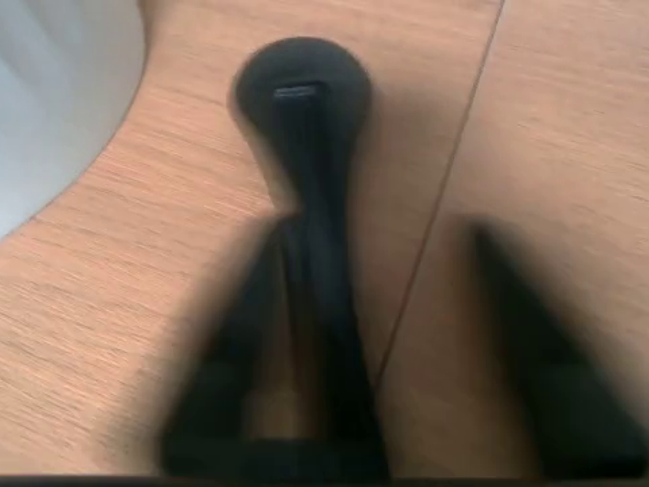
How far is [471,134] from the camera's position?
144mm

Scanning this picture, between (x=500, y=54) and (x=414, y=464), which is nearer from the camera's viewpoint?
(x=414, y=464)

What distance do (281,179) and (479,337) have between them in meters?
0.071

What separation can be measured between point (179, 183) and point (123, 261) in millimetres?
28

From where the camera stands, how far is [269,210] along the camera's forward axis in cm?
13.0

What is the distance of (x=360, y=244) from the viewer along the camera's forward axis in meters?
0.127

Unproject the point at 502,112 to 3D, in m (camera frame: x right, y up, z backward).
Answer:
(0.060, 0.044, -0.147)

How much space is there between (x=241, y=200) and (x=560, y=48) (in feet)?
0.427

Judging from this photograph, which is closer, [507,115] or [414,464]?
[414,464]

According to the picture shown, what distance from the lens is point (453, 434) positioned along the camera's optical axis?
0.107m

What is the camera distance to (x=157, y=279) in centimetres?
12.7

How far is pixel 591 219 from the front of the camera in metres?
0.132

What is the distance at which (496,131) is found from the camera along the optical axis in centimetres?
14.4

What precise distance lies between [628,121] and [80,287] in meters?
0.184

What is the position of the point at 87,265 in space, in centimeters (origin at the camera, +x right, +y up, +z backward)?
(-6.8, -0.6, -12.9)

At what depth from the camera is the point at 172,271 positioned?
0.128m

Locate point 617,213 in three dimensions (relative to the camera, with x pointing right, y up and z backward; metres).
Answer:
(0.091, 0.010, -0.133)

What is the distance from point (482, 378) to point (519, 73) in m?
0.108

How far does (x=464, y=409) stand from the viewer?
0.109m

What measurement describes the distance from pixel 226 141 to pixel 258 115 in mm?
14
